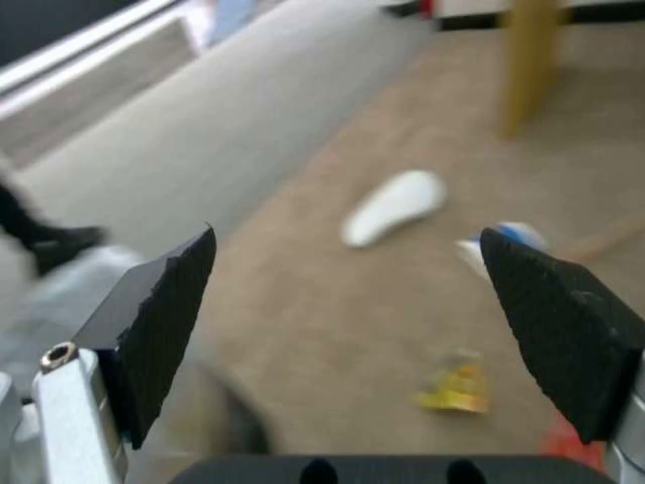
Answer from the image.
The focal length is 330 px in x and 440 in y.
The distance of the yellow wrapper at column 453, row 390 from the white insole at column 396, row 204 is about 38 centimetres.
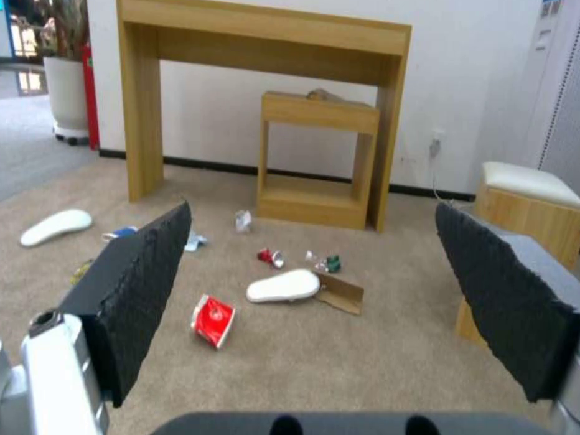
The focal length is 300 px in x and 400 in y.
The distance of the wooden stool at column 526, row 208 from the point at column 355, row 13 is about 146 centimetres.
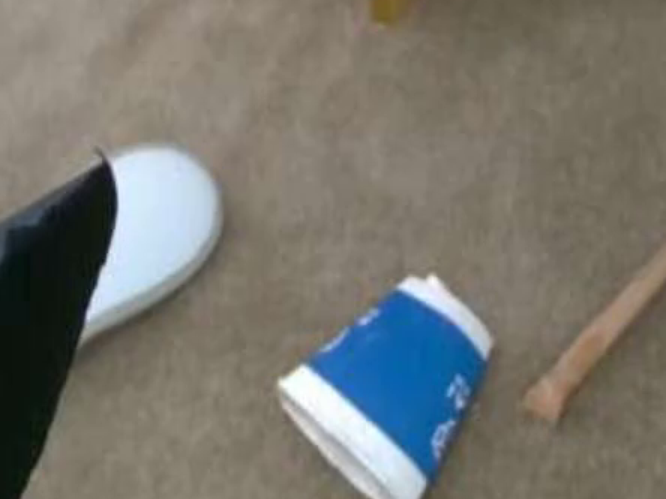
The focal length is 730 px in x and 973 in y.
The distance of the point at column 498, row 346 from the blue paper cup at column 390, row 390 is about 8 centimetres.
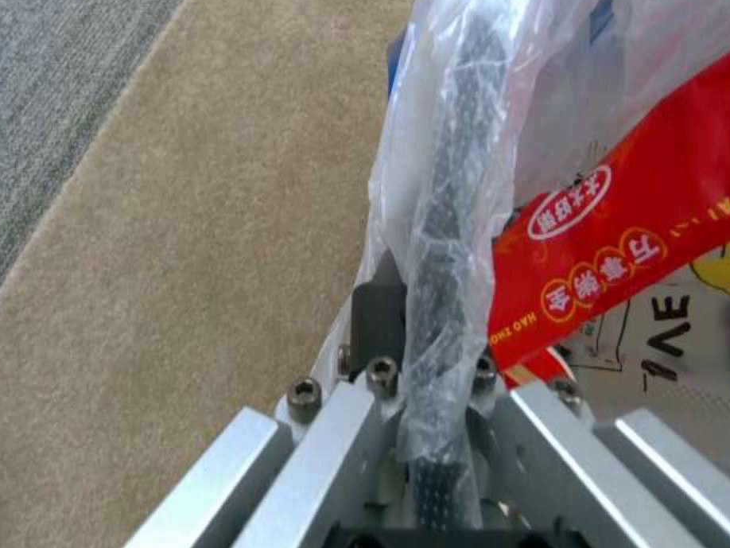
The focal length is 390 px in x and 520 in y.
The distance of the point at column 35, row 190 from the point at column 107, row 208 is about 7 centimetres.
